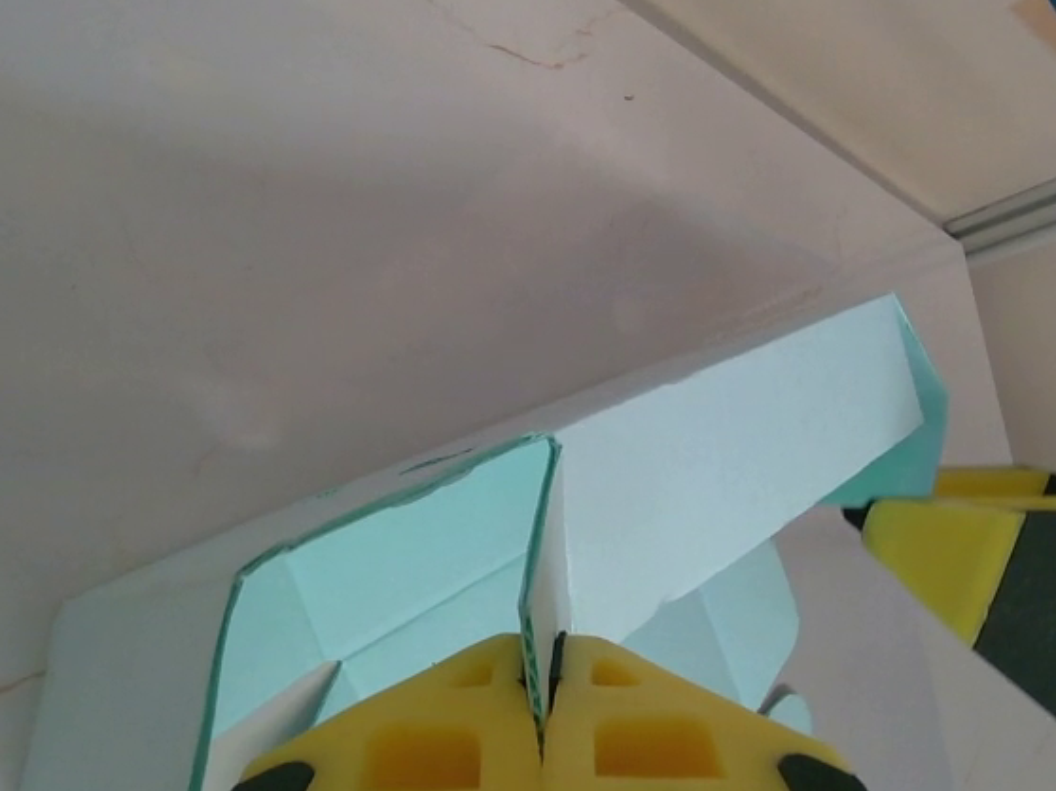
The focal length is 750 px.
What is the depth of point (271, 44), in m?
0.21
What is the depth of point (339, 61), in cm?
23.0
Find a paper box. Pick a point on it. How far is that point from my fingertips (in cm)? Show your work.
Where the fingertips would meet: at (547, 680), depth: about 9.4 cm
Paper box: at (602, 513), depth: about 11.6 cm
Ahead = object depth - fingertip depth = 11.6 - 9.4 = 2.2 cm
Right of the fingertips: about 0.9 cm
Down from the fingertips: about -1.8 cm
Straight-line distance = sqrt(ahead^2 + right^2 + down^2) = sqrt(2.2^2 + 0.9^2 + (-1.8)^2) = 3.0 cm
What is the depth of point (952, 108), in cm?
50.7
